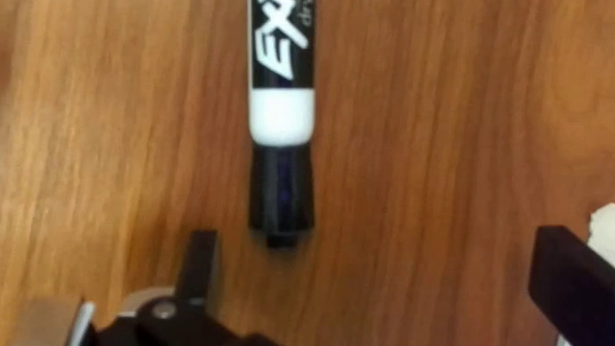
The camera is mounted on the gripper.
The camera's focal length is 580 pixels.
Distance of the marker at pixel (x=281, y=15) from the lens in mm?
141 mm

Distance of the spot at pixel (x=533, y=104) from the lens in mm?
168 mm

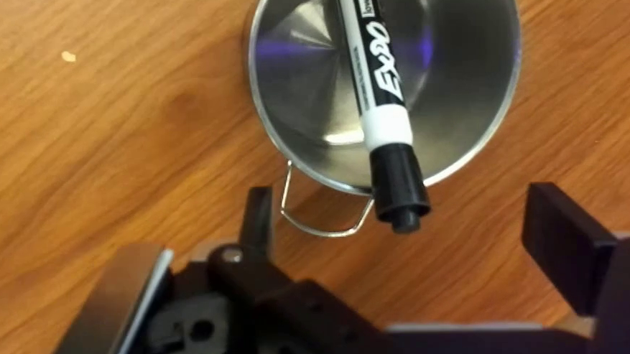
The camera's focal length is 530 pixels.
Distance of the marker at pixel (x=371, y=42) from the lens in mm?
186 mm

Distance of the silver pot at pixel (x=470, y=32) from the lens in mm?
198 mm

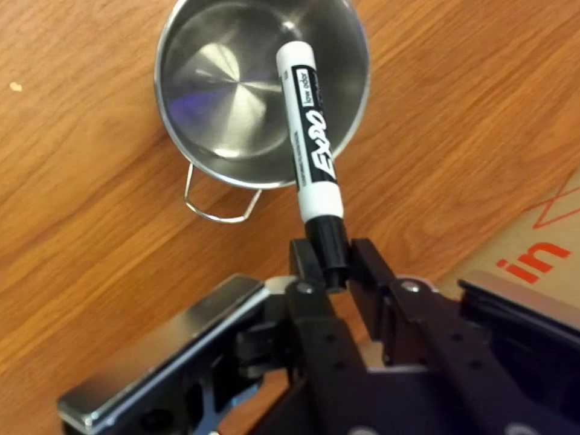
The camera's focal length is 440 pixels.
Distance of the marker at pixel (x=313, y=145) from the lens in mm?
182 mm

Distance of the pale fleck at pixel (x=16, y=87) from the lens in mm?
216 mm

